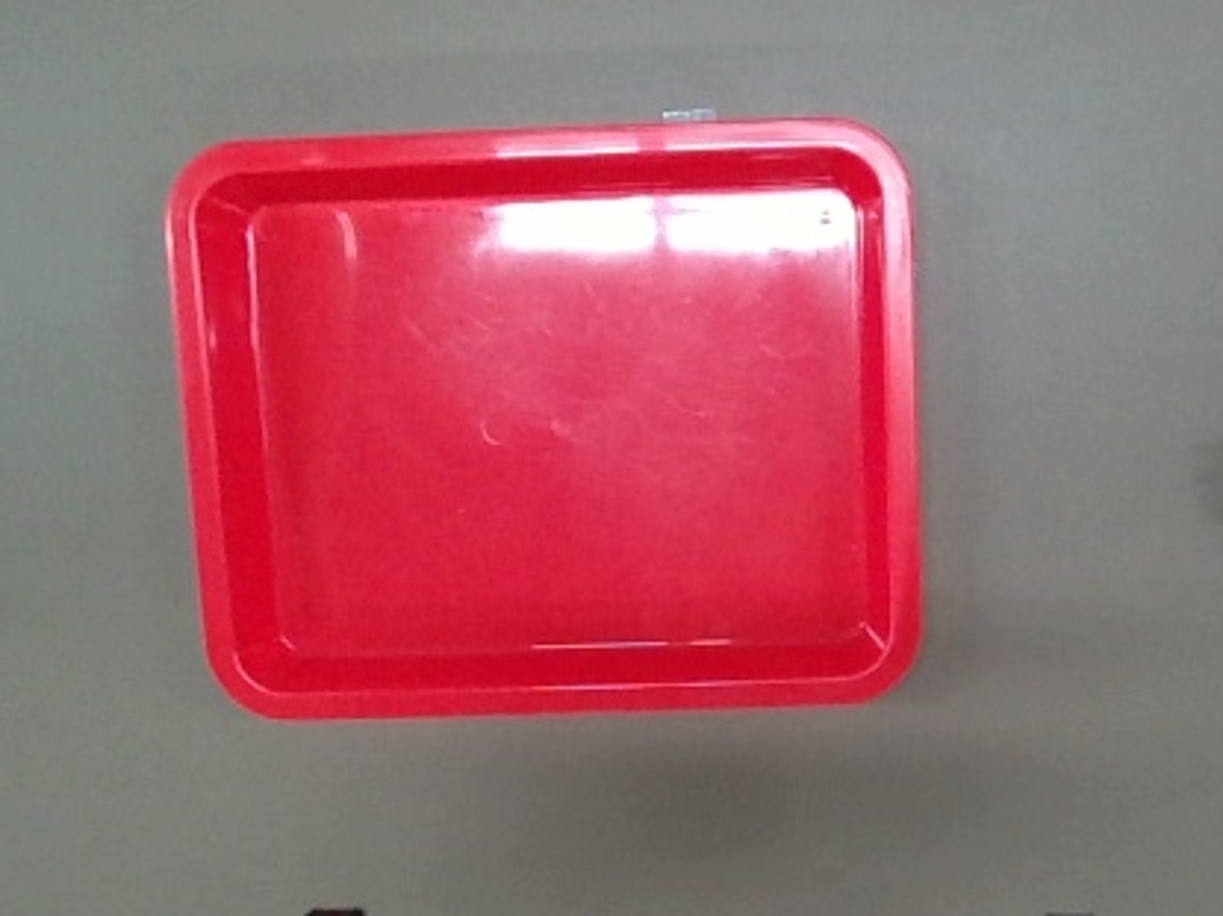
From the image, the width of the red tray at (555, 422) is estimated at 332 millimeters.
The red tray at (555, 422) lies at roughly 542 millimeters from the camera.
